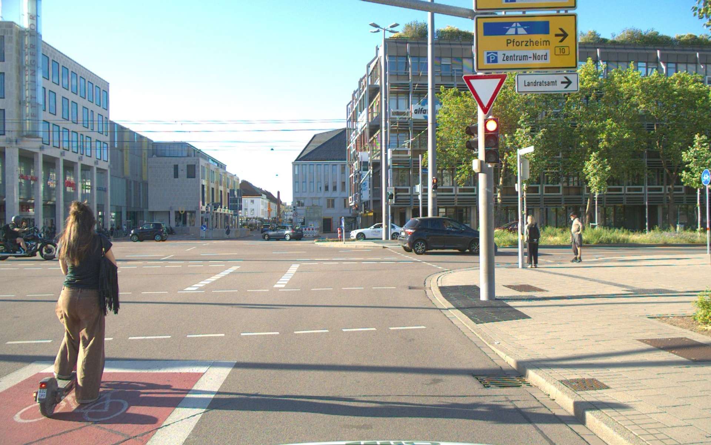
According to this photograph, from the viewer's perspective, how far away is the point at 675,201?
229ft

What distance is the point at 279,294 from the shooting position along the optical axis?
1200 cm

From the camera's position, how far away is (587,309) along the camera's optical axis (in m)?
9.56

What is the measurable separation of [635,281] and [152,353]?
11.1m

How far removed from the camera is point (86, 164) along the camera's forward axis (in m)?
77.7

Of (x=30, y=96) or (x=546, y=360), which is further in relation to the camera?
(x=30, y=96)

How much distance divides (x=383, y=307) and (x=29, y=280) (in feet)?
32.7

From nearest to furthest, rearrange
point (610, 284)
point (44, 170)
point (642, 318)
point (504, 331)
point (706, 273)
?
point (504, 331), point (642, 318), point (610, 284), point (706, 273), point (44, 170)

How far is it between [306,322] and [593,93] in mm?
54613

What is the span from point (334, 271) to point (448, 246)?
8.88m

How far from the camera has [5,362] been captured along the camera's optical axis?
6.31 meters

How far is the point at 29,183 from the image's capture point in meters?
69.4

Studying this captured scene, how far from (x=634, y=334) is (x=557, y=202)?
64.5 metres

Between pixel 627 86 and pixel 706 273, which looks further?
pixel 627 86

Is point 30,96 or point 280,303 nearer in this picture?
point 280,303

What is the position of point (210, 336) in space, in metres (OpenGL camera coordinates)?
(-1.97, -1.46, -7.82)

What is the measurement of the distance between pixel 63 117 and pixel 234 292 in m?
68.6

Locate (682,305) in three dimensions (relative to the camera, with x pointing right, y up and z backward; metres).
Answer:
(5.18, -1.32, -9.64)

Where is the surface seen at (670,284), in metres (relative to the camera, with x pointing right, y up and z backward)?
(6.70, -1.35, -12.98)

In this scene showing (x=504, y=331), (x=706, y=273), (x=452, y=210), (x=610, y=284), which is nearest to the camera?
(x=504, y=331)

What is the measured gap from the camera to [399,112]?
66.9m

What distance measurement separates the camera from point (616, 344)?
23.2 feet

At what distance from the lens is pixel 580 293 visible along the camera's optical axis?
467 inches
